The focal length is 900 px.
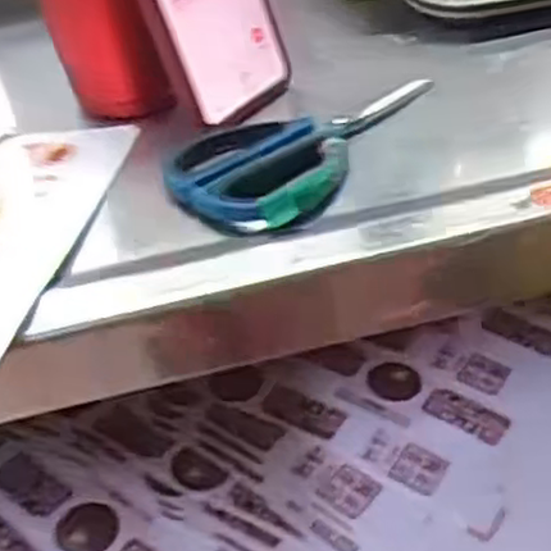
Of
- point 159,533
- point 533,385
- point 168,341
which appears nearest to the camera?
point 168,341

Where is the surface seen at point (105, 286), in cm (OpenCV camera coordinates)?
(-7.2, 0.4, 39.0)

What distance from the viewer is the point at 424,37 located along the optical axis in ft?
1.843

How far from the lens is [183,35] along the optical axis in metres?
0.469

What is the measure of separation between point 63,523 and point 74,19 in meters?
0.313

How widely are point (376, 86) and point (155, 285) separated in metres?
0.237

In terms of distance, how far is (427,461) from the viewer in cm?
60.2

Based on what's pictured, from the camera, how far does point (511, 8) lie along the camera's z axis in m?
0.544

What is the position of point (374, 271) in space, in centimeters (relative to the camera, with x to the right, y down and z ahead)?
(4.2, -0.2, 37.9)

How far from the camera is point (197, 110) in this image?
48.6 centimetres

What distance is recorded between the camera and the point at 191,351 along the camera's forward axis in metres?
0.390

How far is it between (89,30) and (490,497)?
0.378m

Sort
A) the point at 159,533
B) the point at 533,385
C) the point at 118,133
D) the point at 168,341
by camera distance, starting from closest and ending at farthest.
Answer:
the point at 168,341, the point at 118,133, the point at 159,533, the point at 533,385

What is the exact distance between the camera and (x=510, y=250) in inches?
15.12

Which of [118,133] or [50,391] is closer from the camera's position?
[50,391]

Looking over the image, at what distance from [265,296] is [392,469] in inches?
10.40

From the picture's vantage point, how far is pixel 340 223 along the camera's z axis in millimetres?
399

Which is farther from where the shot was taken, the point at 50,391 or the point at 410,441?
the point at 410,441

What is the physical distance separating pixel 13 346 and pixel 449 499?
0.321m

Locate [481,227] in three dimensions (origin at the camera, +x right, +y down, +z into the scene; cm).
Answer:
(8.8, -2.0, 38.0)

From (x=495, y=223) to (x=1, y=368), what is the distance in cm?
21.1

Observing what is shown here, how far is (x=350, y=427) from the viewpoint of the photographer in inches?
24.78

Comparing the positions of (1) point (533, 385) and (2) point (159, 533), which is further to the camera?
(1) point (533, 385)
